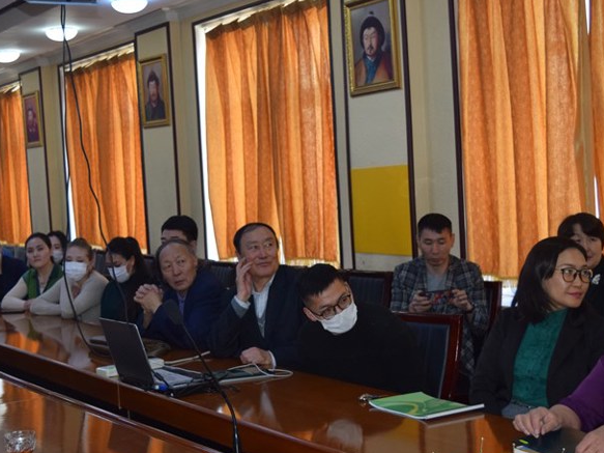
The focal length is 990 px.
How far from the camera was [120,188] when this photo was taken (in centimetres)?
883

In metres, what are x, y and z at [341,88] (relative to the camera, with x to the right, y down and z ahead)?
(0.24, -0.83, 6.09)

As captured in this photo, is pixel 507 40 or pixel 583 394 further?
pixel 507 40

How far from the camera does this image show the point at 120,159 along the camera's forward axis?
8.78 metres

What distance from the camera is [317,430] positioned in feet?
8.92

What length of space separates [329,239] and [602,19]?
235 centimetres

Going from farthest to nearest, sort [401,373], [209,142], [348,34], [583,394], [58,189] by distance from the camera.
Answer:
1. [58,189]
2. [209,142]
3. [348,34]
4. [401,373]
5. [583,394]

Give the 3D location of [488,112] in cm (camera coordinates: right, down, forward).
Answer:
(98, -60, 535)

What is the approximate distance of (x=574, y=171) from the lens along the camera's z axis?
4926 millimetres

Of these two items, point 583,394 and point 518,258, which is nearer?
point 583,394

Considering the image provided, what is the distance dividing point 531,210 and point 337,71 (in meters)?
1.61

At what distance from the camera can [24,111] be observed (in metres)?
10.3

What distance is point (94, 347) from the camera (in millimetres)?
4198

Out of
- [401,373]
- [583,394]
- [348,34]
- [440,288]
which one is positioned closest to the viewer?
[583,394]

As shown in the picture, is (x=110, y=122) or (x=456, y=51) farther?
(x=110, y=122)

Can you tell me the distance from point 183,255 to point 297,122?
232 centimetres

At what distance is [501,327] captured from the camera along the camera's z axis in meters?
3.23

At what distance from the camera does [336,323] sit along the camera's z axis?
336cm

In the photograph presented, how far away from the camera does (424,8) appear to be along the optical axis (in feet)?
18.2

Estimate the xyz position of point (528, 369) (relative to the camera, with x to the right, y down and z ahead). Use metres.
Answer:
(0.71, 0.45, 3.13)

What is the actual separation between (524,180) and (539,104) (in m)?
0.39

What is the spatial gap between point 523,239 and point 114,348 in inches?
97.2

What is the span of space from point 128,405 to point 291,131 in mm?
3522
